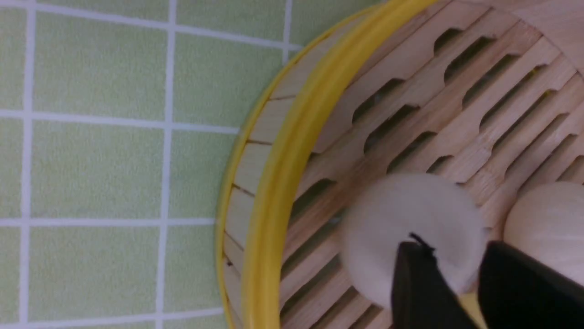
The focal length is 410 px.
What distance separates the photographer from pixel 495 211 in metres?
0.190

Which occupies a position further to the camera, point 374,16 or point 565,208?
point 565,208

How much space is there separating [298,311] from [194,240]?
0.171 ft

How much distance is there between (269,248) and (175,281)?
7.4cm

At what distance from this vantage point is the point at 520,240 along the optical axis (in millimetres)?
177

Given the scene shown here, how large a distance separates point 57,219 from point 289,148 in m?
0.098

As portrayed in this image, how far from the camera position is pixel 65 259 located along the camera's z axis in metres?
0.157

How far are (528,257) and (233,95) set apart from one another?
0.407 ft

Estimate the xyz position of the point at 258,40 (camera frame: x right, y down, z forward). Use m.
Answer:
(-0.016, -0.056, 0.179)

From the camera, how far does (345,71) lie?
12.0 centimetres

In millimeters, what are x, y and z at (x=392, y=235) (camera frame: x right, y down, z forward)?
(33, 22, 141)

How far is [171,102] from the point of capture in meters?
0.168

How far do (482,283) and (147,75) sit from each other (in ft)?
0.457

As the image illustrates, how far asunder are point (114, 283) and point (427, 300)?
0.422 feet

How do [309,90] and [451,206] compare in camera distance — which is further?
[451,206]

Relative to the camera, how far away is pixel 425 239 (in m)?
0.141

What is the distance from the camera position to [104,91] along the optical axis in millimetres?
159

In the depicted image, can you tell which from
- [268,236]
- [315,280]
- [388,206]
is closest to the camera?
[268,236]

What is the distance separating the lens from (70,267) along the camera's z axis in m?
0.157

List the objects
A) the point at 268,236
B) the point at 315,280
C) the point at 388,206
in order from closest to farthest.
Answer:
the point at 268,236 → the point at 388,206 → the point at 315,280

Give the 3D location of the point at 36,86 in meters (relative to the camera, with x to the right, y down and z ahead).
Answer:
(-0.094, -0.030, 0.150)

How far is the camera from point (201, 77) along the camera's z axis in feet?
0.564

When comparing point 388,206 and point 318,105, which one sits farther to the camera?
point 388,206
